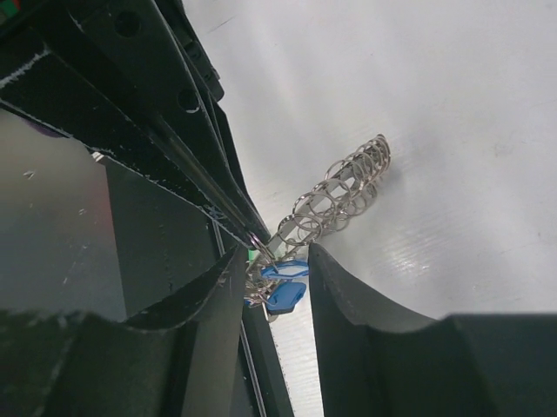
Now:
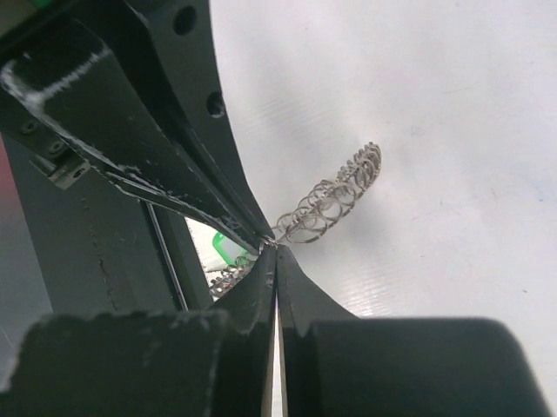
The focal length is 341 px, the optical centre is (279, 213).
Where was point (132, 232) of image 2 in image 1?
[199, 257]
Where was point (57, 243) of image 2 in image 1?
[137, 266]
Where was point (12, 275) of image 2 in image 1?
[101, 293]
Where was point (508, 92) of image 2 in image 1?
out of view
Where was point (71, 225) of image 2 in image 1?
[149, 249]
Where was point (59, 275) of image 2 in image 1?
[136, 296]
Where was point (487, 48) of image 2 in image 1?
out of view
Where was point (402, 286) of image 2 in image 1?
hidden
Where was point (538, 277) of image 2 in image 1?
out of view
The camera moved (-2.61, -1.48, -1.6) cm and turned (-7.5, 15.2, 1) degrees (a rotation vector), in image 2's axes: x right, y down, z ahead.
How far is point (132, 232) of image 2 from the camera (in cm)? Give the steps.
Match in image 1: (199, 257)
Lens distortion: small
Without the rotation = (199, 257) rotated by (7.5, -15.2, -1) degrees = (96, 216)
Parallax in x = 96 - 132 = -36 px
Pixels from centre = 96 - 279 = -183 px
Depth = (focal length * move right - pixels from centre * move ahead) / parallax = (341 * (-2.61) - (-183) * (-1.6)) / (-36) = (-890.01 - 292.8) / (-36) = -1182.81 / (-36) = 32.9 cm
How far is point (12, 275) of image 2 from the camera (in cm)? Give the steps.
Match in image 1: (101, 293)
Lens distortion: small
Without the rotation = (101, 293) rotated by (7.5, -15.2, -1) degrees = (-28, 263)
Parallax in x = -28 - 12 = -40 px
Pixels from centre = -28 - 279 = -307 px
Depth = (focal length * move right - pixels from centre * move ahead) / parallax = (341 * (-2.61) - (-307) * (-1.6)) / (-40) = (-890.01 - 491.2) / (-40) = -1381.21 / (-40) = 34.5 cm
